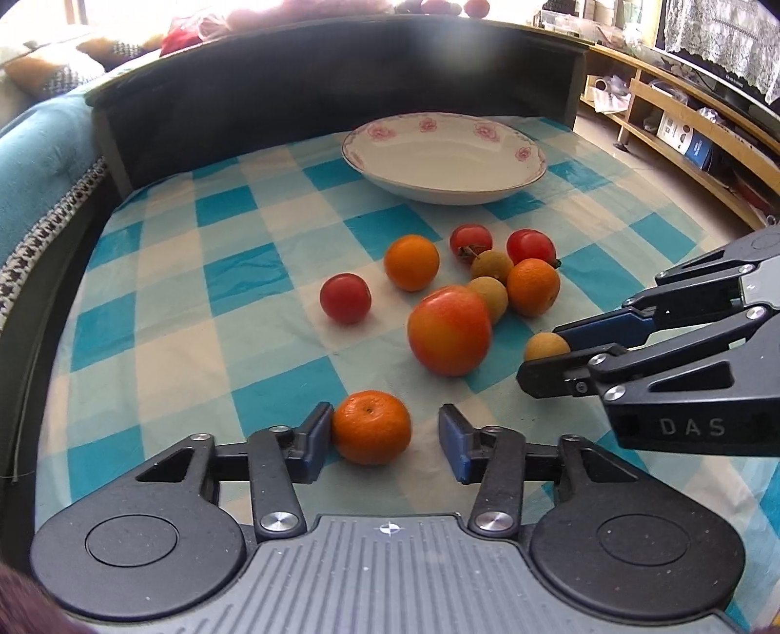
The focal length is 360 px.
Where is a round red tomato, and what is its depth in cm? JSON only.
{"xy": [345, 296], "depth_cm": 19.2}
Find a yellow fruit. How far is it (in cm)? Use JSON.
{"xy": [488, 289], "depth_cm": 19.2}
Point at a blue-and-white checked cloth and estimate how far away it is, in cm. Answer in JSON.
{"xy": [199, 324], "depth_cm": 20.2}
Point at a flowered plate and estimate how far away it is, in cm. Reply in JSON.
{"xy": [429, 157], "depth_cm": 32.5}
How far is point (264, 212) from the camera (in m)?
0.28
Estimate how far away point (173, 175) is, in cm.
34.1
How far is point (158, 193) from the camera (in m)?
0.32
